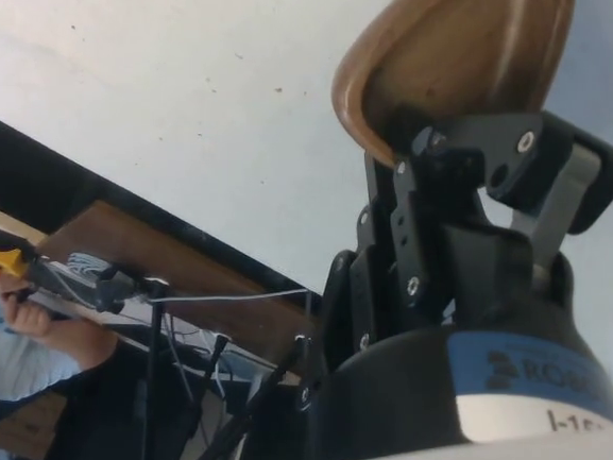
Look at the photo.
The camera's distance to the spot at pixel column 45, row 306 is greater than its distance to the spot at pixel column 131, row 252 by 71.7 cm.
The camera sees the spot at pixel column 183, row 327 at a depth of 133.5 cm.
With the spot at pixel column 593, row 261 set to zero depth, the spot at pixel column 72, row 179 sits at 75.4 cm.
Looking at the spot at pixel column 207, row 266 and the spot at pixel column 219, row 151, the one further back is the spot at pixel column 207, row 266.
